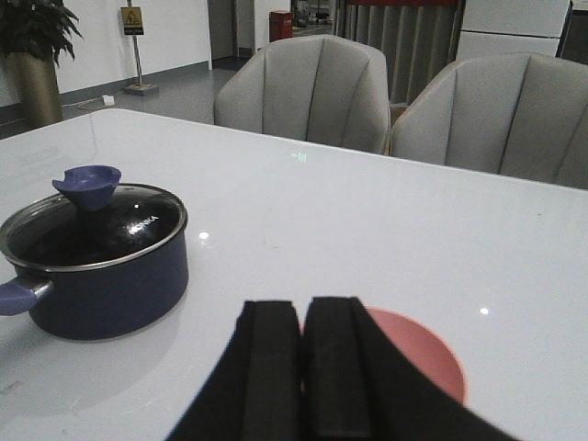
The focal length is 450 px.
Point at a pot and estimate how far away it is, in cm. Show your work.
Position in the image: (95, 250)
Endpoints: (94, 165), (94, 338)
Span in the image = 338 - 165 = 173 px
Physical span ≈ 16.8 cm
Depth = focal length * physical span / span in the image = 450 * 16.8 / 173 = 43.7 cm
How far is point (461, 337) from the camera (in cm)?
44.7
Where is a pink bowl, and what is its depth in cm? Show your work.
Position in the image: (421, 346)
Endpoints: (385, 309), (466, 390)
Span in the image = sqrt((466 - 385)^2 + (390 - 309)^2) = 115 px
Physical span ≈ 8.9 cm
Depth = focal length * physical span / span in the image = 450 * 8.9 / 115 = 34.8 cm
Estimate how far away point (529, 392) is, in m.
0.390
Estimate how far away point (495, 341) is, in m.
0.443
